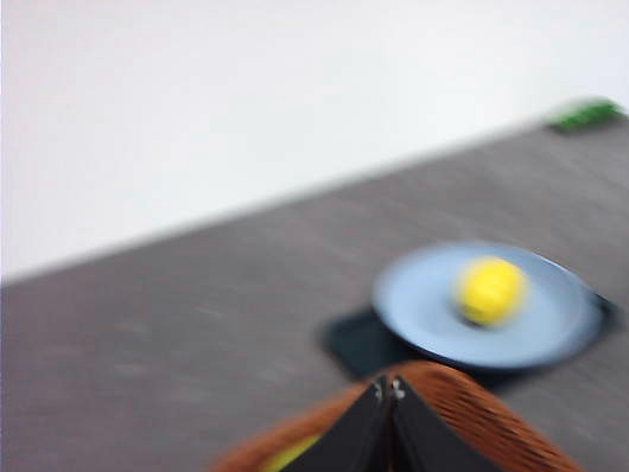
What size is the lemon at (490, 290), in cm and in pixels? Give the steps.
Physical span ≈ 6.9 cm
Edges: (475, 321), (505, 261)
Span in the image = √((505 − 475)² + (321 − 261)²) = 67 px
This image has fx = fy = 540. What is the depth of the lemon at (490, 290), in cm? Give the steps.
Distance from the camera = focal length × physical span ÷ span in the image = 540 × 6.9 ÷ 67 = 55.6 cm
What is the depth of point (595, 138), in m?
1.023
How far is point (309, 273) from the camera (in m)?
0.660
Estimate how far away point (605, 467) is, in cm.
39.8
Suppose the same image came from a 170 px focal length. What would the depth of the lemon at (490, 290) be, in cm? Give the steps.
Distance from the camera = focal length × physical span ÷ span in the image = 170 × 6.9 ÷ 67 = 17.5 cm
